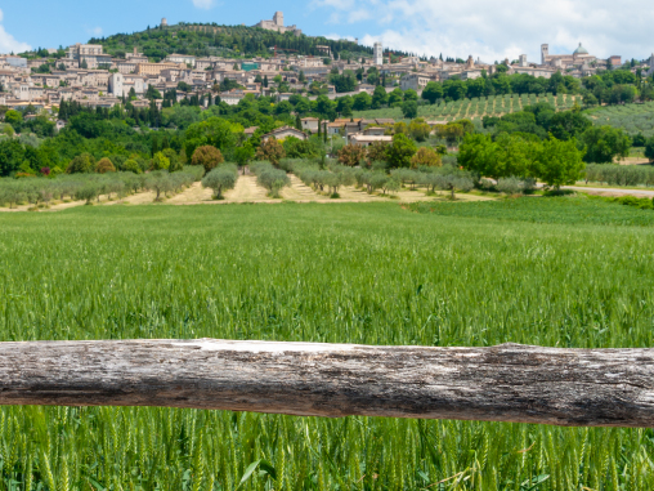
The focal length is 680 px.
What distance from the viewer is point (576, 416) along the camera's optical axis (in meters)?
1.69

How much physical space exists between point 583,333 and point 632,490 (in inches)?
152

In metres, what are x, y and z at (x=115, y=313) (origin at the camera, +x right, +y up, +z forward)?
(-2.16, -0.69, 6.74)

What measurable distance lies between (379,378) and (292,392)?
210 mm

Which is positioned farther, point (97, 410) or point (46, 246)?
point (46, 246)

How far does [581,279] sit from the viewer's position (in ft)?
30.3

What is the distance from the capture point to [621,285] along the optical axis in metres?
8.75

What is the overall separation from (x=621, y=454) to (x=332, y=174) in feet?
231

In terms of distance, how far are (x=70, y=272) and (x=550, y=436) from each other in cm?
810

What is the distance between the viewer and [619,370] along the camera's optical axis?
1675 mm

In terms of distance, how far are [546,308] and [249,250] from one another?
736 cm

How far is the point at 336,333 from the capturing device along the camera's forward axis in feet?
19.4

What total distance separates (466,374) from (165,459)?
63.9 inches

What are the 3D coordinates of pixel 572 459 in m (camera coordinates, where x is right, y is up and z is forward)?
(0.90, -0.79, 2.73)

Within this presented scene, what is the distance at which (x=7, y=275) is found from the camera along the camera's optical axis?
30.2 feet

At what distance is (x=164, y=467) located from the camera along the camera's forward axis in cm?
274

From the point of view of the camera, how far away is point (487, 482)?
2.49m

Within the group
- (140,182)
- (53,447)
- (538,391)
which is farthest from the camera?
(140,182)

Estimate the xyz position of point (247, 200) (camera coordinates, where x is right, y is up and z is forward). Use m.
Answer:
(-7.86, 4.32, 64.51)

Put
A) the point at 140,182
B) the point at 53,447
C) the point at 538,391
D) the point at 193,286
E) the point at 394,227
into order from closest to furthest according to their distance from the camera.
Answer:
the point at 538,391 → the point at 53,447 → the point at 193,286 → the point at 394,227 → the point at 140,182

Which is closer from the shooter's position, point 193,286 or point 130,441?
point 130,441

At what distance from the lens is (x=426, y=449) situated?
3.08 metres

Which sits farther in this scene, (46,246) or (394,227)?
(394,227)
